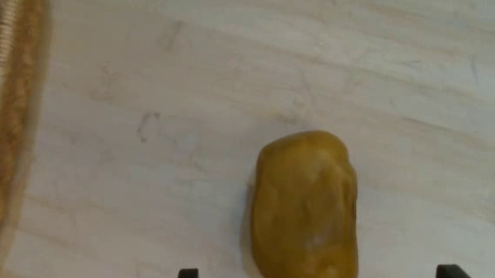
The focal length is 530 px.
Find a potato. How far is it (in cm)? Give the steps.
Location: (305, 215)
Endpoints: (249, 218), (355, 217)
Apparent size = √((355 - 249)² + (218 - 217)²) = 106 px
Real size ≈ 5.5 cm
Depth = focal length · real size / apparent size = 530 · 5.5 / 106 = 27.5 cm
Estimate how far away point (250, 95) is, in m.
0.342
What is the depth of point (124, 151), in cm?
34.5
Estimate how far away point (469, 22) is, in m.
0.334
